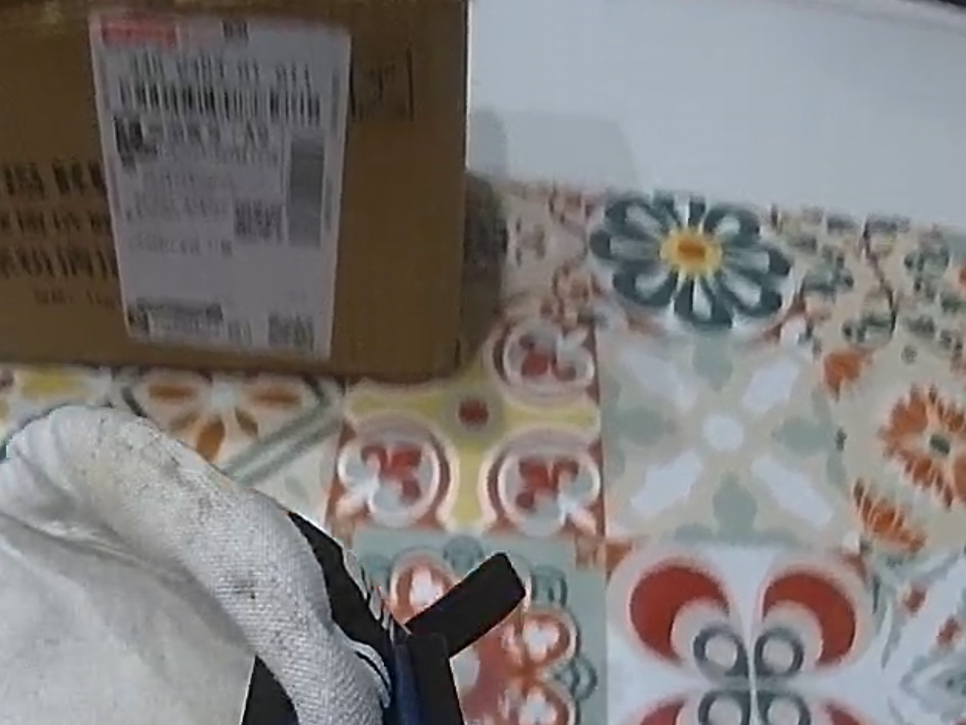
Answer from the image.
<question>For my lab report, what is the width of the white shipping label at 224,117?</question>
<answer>About 7.2 cm.</answer>
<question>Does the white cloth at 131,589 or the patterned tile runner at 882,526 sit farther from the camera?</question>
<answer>The patterned tile runner.</answer>
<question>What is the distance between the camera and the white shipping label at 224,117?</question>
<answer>About 25.9 cm.</answer>
